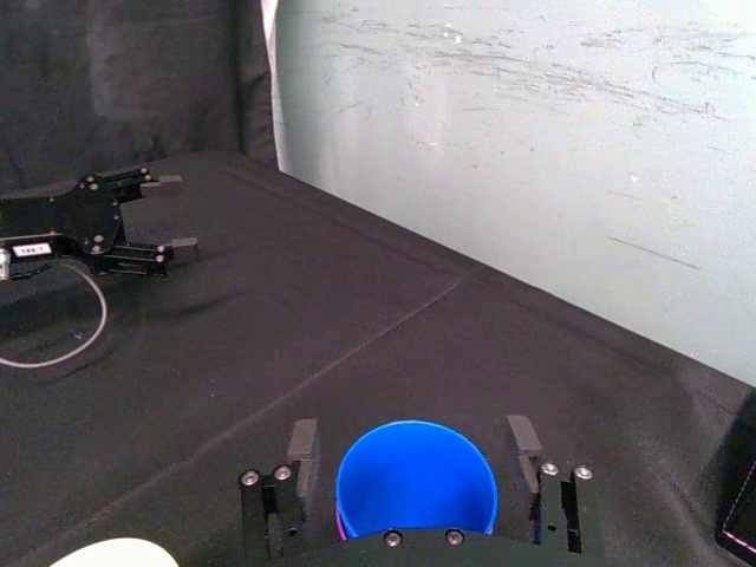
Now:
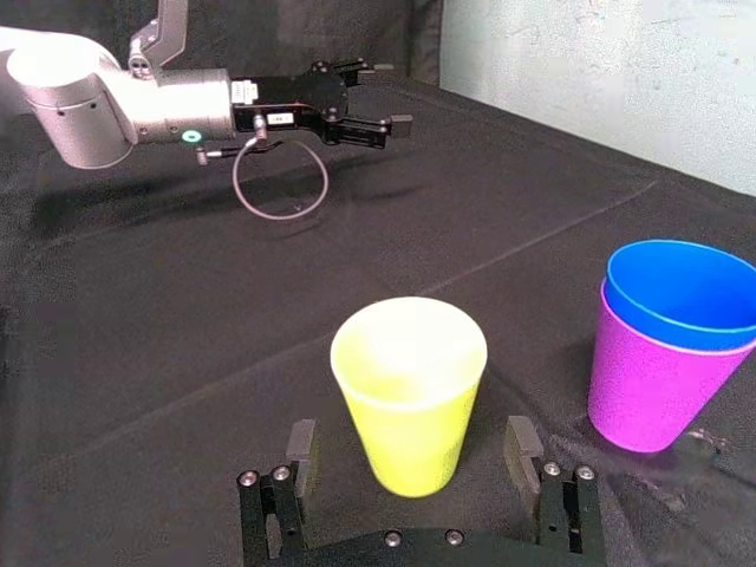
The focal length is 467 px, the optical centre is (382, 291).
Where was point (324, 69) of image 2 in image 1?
[94, 185]
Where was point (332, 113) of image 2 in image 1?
[97, 244]
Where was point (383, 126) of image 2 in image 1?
[160, 255]
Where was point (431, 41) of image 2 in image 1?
[263, 117]
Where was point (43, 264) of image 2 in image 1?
out of view
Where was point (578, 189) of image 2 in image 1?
[390, 290]
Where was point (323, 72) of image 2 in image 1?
[92, 190]
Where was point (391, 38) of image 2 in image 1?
[219, 114]
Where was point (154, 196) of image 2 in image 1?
out of view
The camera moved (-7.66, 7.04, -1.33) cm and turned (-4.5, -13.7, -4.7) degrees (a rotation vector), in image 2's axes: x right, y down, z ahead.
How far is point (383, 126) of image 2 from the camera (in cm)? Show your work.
Same point in image 1: (160, 255)
Lens distortion: small
Corrected for the turn = (160, 255) rotated by (4.5, 13.7, 4.7) degrees = (288, 209)
Disparity in x = 288 - 383 = -95 px
Pixels from centre = 288 - 382 = -94 px
Depth = (focal length · move right - pixels from centre · move ahead) / disparity = (467 · (-7.66) - (-94) · (-1.33)) / (-95) = (-3577.22 - 125.02) / (-95) = -3702.24 / (-95) = 39.0 cm
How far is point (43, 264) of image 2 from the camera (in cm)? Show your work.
Same point in image 1: out of view, so can't triangulate
Depth by eye ≈ 41.5 cm
